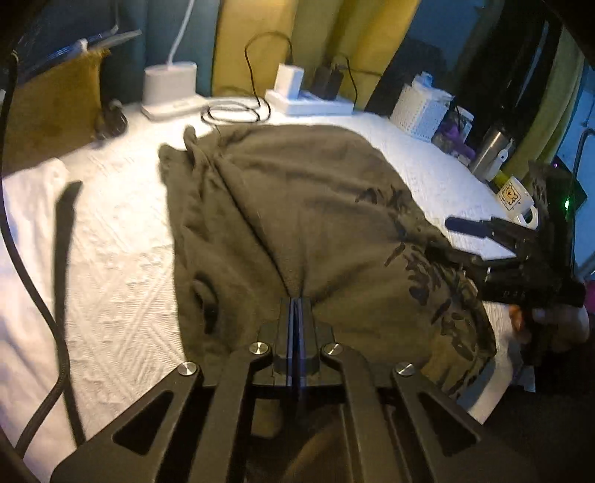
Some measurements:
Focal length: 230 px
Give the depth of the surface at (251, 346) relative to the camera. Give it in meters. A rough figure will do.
0.08 m

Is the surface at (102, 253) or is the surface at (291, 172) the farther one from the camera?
the surface at (291, 172)

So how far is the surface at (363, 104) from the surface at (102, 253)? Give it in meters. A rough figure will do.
0.57 m

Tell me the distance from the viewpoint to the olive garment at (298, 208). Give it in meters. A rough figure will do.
0.18 m

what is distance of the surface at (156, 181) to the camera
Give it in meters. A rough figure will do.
0.19 m

